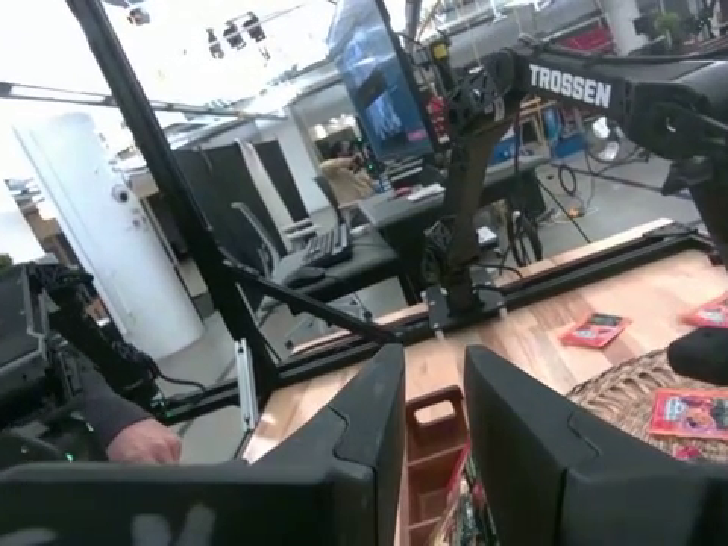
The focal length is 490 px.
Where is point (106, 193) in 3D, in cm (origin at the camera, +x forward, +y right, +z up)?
(380.2, -194.2, 60.2)

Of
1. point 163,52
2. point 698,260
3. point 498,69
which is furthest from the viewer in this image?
point 163,52

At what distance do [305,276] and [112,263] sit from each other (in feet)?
10.464

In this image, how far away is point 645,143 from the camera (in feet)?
1.191

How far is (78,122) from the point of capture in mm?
3704

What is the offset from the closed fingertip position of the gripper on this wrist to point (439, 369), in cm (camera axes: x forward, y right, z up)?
(58.6, 9.1, -11.7)

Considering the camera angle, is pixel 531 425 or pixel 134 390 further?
pixel 134 390

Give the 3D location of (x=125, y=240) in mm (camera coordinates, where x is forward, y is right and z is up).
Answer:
(3883, -1844, 252)

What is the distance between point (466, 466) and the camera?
402 millimetres

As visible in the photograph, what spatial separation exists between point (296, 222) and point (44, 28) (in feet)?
7.633

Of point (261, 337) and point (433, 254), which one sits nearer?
point (433, 254)

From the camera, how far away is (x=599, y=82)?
0.389m

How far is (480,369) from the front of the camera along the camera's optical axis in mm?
91

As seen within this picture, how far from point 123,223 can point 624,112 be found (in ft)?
13.331

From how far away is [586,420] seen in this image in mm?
68

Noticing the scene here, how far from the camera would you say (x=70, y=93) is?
374.1 centimetres

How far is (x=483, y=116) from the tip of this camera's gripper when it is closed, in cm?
48.6

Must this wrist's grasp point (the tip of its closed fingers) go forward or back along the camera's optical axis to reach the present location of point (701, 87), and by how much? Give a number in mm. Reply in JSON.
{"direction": "forward", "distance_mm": 222}

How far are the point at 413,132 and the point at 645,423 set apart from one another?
87.0cm

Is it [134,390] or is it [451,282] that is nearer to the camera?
[451,282]

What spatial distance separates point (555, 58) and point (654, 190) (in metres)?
3.652

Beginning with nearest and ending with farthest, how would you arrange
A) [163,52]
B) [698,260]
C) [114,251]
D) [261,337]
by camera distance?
1. [698,260]
2. [261,337]
3. [114,251]
4. [163,52]

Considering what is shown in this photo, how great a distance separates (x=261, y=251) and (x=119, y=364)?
2585 millimetres

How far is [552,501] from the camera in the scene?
0.062 m

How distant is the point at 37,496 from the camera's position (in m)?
0.038

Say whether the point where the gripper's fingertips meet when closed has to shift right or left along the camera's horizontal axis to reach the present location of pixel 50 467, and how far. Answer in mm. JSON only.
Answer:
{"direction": "left", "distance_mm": 39}

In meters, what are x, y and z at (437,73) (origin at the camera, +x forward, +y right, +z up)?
(1.517, 0.229, 0.618)
